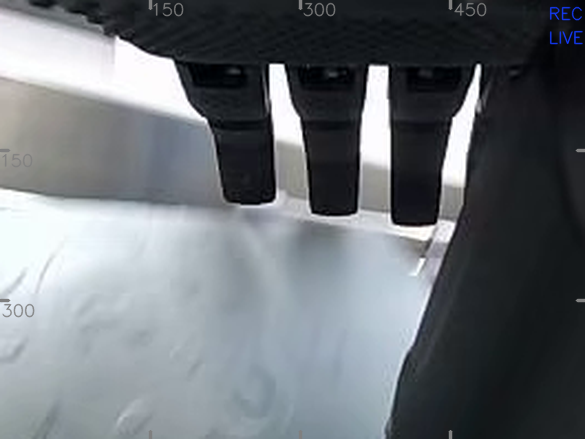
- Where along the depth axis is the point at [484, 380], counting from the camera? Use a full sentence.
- The scene depth at the point at [484, 380] is 0.063 meters.
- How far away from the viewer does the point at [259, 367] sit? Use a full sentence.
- From the lens, the point at [259, 367] is about 0.101 meters away.
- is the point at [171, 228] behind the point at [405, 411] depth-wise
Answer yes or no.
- Yes.
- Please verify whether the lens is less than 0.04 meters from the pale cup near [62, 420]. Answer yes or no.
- No.
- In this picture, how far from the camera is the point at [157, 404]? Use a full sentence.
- The estimated depth of the point at [157, 404] from the camera is 0.097 meters.
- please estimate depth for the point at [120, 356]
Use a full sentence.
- The point at [120, 356] has a depth from the camera of 0.098 meters.
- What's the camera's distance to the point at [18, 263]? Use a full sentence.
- The distance between the camera and the point at [18, 263] comes out to 0.102 meters.
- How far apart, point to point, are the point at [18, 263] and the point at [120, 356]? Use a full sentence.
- The 3D distance between the point at [18, 263] and the point at [120, 356] comes to 0.020 meters.
